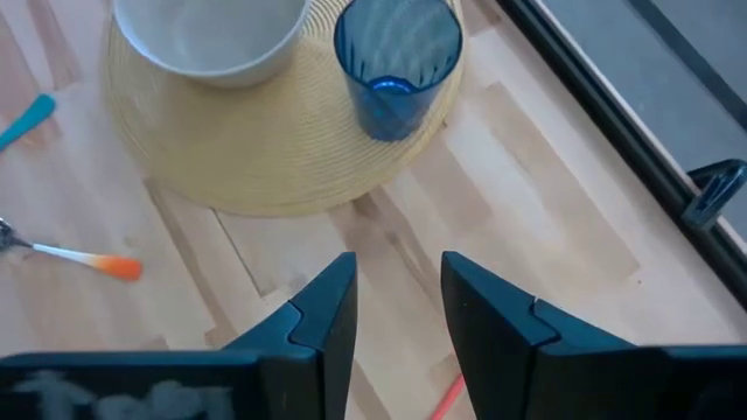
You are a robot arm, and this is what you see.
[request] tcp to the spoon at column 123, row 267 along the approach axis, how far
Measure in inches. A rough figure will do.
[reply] About 8 in, forward only.
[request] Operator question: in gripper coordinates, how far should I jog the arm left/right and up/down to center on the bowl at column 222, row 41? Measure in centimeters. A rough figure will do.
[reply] You'd move 17 cm to the left and 8 cm up.
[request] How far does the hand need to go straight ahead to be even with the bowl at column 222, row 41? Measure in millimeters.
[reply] 326 mm in the pointing direction.
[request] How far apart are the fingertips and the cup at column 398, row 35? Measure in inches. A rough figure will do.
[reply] The gap is 10 in.
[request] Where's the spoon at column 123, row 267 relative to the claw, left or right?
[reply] Going by the photo, left.
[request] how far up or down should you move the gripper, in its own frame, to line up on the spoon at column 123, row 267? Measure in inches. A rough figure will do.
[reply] Go 4 in down.
